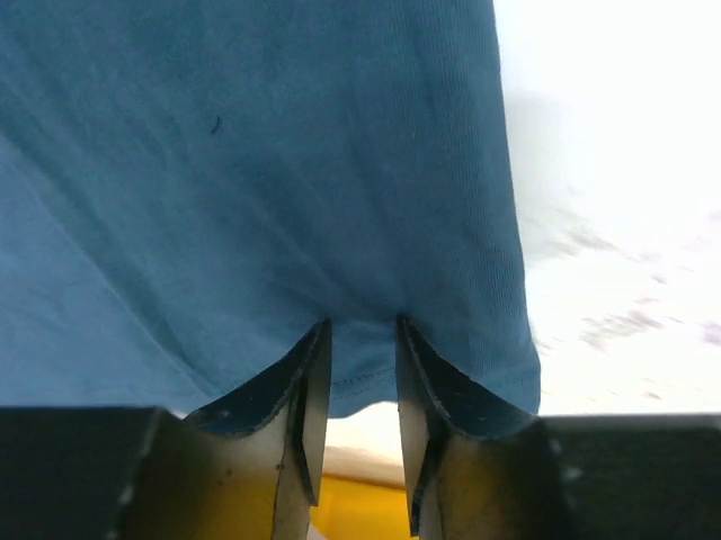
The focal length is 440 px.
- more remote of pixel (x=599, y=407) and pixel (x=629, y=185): pixel (x=599, y=407)
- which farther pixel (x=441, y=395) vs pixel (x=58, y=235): pixel (x=58, y=235)
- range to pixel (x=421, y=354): 11 cm
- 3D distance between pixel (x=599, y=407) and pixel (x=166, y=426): 18 cm
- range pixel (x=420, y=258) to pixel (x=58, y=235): 12 cm
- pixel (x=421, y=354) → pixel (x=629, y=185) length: 6 cm
